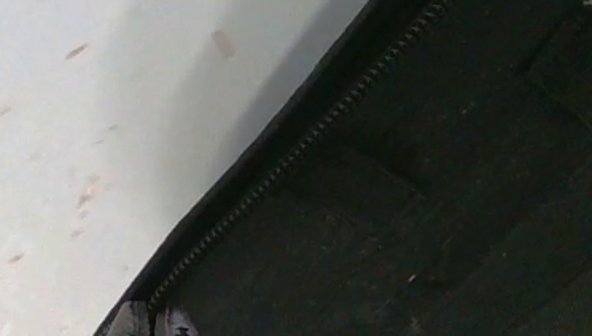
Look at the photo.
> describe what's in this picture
A dark fabric item with a zipper running diagonally lies on a pale, marked surface, with grey gripper tips at the bottom edge.
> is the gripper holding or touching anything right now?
The gripper tips are at the end of the visible zipper, but it's not clear whether they're gripping it.
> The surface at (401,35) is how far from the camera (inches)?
6.9
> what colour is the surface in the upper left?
White or light grey, with brownish marks
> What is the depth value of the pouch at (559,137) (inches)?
7.2
